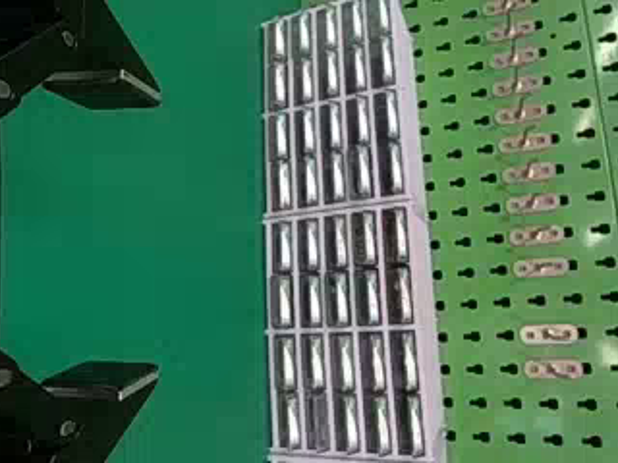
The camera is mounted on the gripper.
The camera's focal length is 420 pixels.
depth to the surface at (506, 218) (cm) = 63.2
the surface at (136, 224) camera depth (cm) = 41.7
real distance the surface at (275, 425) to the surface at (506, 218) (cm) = 46.4
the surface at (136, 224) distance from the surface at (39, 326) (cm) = 12.6
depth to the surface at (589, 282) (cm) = 57.1
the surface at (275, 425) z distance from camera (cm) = 58.0
